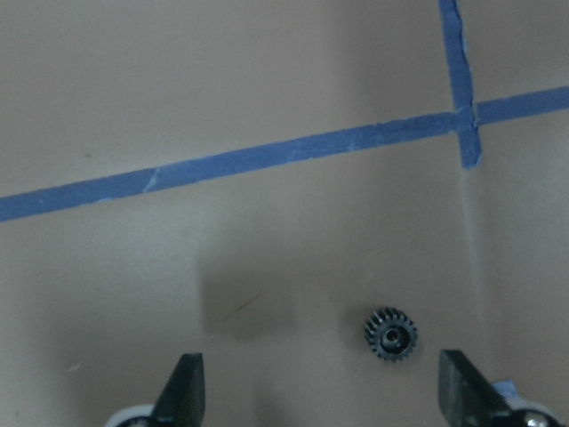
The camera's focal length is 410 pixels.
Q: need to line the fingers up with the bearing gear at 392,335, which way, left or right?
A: right
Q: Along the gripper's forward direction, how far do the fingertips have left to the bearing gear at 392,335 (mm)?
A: 26
